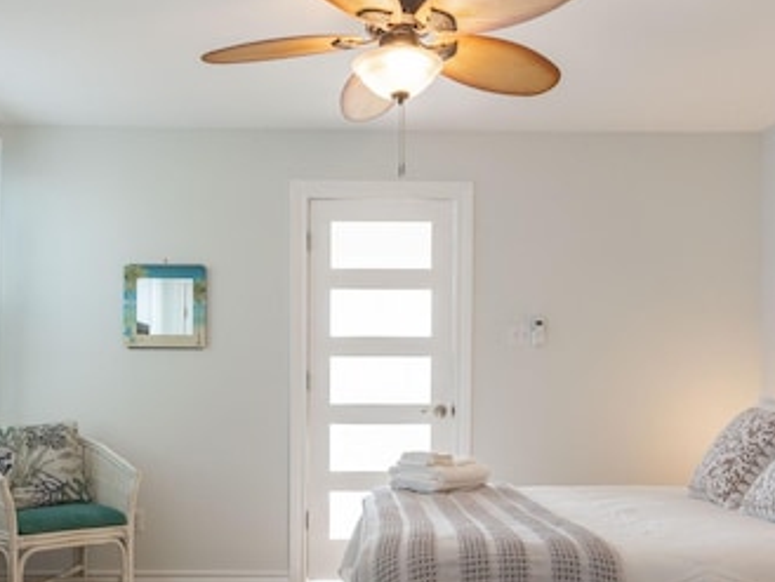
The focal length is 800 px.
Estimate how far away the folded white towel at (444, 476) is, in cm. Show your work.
Endpoints: (389, 481), (488, 476)
Actual size ≈ 36.1 cm
Apparent size = √((488 - 389)² + (481 - 476)²) = 99 px
Distance = focal length × actual size / apparent size = 800 × 36.1 / 99 = 291.7 cm
